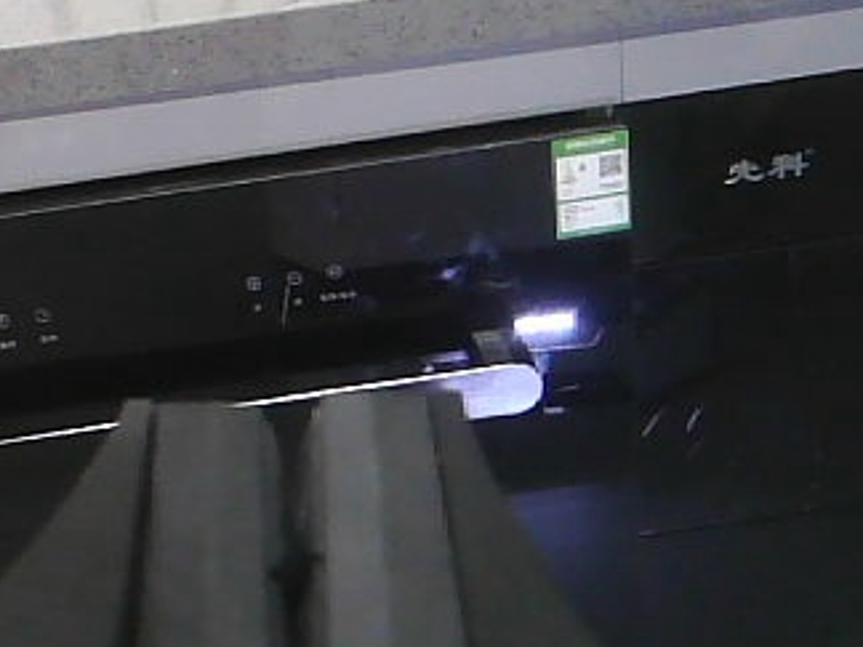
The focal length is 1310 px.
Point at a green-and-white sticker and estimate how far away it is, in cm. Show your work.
Position in the image: (595, 179)
Edge pixels: (556, 185), (630, 182)
Size in the image = sqrt((630 - 556)^2 + (185 - 182)^2) = 74 px
True size ≈ 4.5 cm
Depth = focal length * true size / size in the image = 1310 * 4.5 / 74 = 79.7 cm
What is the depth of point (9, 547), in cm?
82.9
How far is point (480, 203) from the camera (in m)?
0.78
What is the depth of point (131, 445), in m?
0.11
